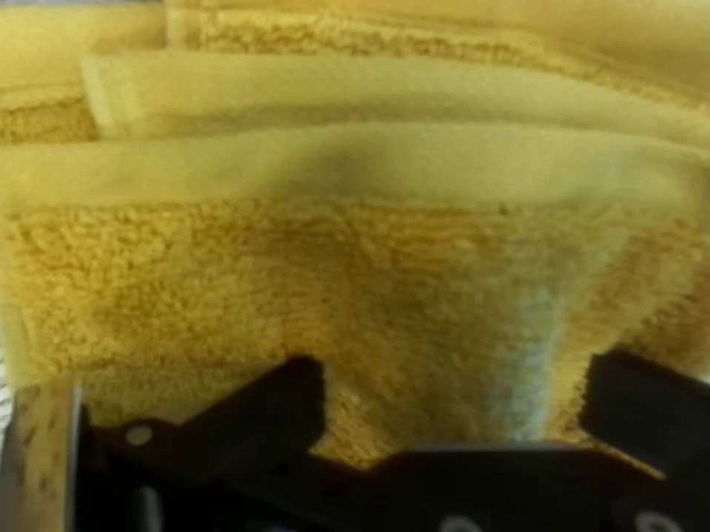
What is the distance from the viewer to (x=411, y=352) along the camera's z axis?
131 mm

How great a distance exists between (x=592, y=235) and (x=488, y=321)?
3.1cm

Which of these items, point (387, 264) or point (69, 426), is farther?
point (387, 264)

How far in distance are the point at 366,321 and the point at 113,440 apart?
0.060 metres

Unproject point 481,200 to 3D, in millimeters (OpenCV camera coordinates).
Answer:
(27, -14, 119)

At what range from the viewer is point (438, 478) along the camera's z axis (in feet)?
0.265

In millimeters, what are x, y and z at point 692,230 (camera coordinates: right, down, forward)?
(78, -8, 128)

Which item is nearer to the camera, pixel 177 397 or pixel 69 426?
pixel 69 426

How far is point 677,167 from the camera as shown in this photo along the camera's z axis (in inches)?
4.80

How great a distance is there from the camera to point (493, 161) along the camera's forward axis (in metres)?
0.117

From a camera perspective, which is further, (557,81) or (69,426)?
(557,81)

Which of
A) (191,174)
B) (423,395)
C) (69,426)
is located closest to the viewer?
(69,426)

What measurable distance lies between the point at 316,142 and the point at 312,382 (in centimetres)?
5.3

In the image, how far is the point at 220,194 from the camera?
0.377 ft

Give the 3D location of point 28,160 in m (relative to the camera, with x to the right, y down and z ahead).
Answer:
(-0.066, -0.021, 0.107)

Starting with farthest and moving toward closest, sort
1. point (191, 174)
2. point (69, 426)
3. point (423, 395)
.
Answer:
point (423, 395), point (191, 174), point (69, 426)

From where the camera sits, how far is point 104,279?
4.58 inches

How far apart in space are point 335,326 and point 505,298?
40 mm

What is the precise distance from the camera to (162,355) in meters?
0.127

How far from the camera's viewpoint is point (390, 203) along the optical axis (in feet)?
0.389

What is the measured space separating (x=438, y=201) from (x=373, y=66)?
0.031m

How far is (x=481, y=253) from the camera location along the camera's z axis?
0.121m

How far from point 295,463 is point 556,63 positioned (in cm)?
9.4
